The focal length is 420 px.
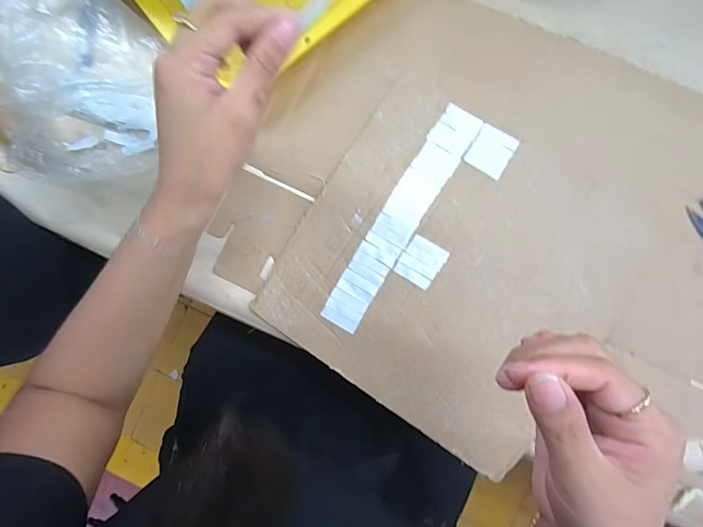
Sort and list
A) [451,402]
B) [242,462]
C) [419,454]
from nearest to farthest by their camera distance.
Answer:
[242,462] → [451,402] → [419,454]

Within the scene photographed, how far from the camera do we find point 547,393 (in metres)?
0.203

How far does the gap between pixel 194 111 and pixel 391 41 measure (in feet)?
0.888

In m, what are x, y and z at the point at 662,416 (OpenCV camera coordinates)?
(0.138, 0.069, 0.209)

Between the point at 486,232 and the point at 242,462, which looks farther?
the point at 486,232

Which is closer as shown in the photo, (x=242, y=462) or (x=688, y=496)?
(x=242, y=462)

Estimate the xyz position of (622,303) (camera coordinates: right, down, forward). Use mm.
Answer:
(245, 37, 420)

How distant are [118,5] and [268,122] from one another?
17.3cm

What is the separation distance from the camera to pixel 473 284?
1.354ft

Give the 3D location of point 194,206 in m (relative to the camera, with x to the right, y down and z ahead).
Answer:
(-0.092, -0.033, 0.237)

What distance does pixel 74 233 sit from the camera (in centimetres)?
41.6

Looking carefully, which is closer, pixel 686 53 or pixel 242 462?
pixel 242 462

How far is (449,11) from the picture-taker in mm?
421

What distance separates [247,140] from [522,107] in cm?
30.1

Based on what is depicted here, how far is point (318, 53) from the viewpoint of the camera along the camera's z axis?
417 mm

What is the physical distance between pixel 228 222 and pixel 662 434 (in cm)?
35.6

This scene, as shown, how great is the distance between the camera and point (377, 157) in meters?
0.416

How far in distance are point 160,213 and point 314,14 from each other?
0.141 metres

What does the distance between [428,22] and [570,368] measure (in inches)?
13.84

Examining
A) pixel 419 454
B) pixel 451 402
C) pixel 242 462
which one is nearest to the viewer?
pixel 242 462

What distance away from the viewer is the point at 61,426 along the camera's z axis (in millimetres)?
262

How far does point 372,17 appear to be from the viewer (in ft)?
1.367

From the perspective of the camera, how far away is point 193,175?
228mm
